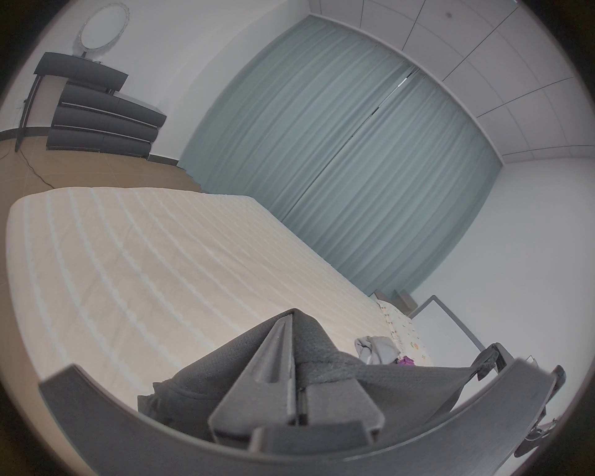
Input: please estimate depth for point x=347, y=244
1) 11.22 metres
2) 5.87 metres
3) 1.60 metres
4) 3.07 metres
Output: 3
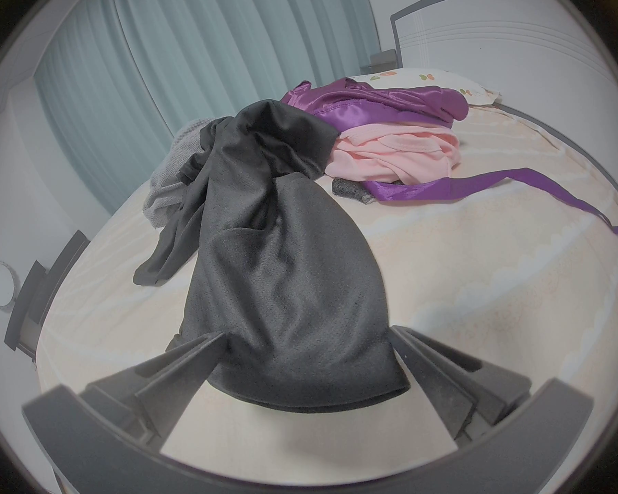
Input: please estimate depth for point x=271, y=337
1) 0.36 metres
2) 0.09 metres
3) 0.18 metres
4) 0.05 metres
Output: 2
